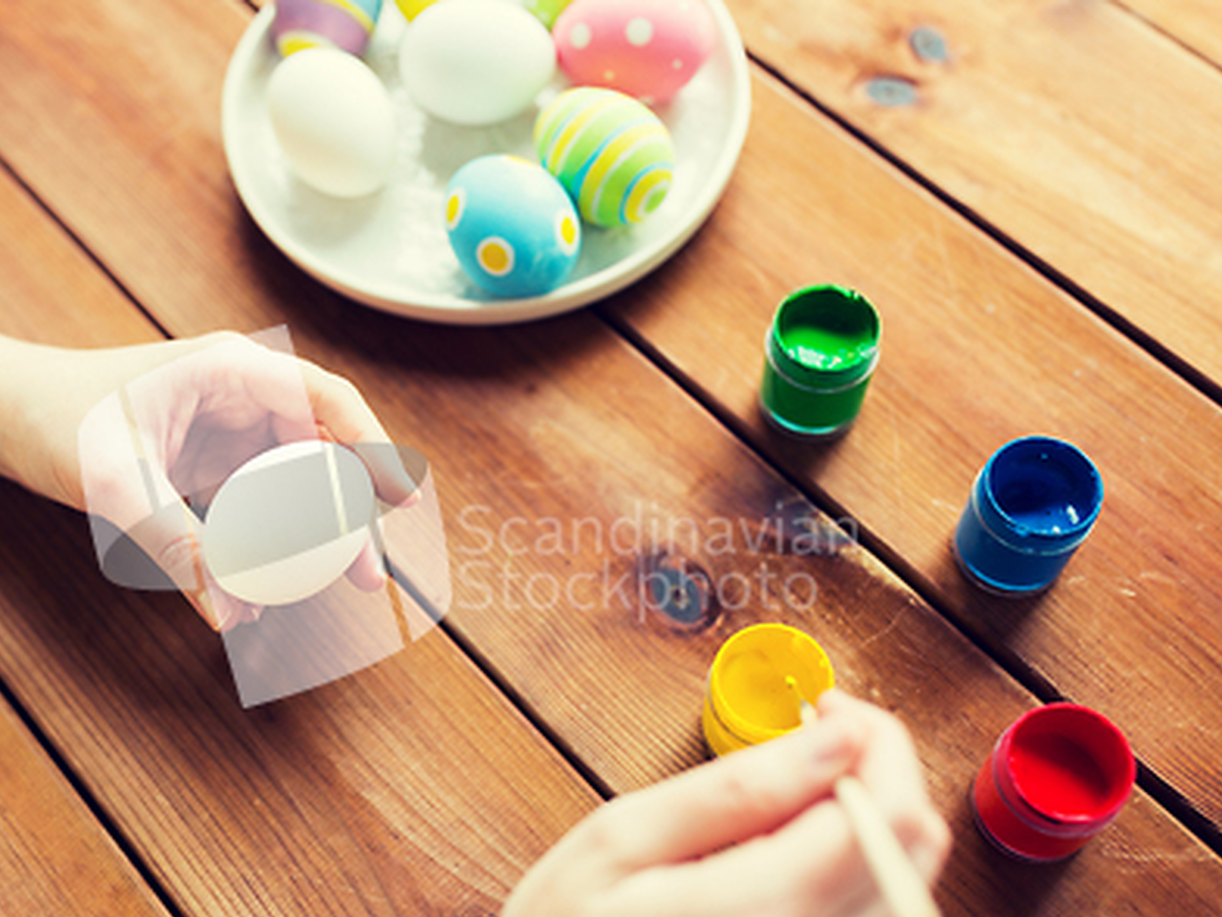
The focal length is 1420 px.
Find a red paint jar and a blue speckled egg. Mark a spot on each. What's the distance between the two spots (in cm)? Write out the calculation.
Red paint jar: at (1052, 781), depth: about 37.5 cm
Blue speckled egg: at (512, 226), depth: about 42.7 cm
Offset in the image plane: about 21.0 cm
Depth offset = 42.7 - 37.5 = 5.2 cm
Distance = sqrt(offset in the image plane^2 + depth offset^2) = sqrt(21.0^2 + 5.2^2) = 21.6 cm
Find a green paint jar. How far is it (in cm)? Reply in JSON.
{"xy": [818, 360], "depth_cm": 42.9}
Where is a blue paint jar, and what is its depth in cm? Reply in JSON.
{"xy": [1027, 516], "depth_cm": 40.6}
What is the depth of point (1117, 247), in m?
0.45
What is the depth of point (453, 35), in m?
0.46
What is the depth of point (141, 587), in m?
0.42
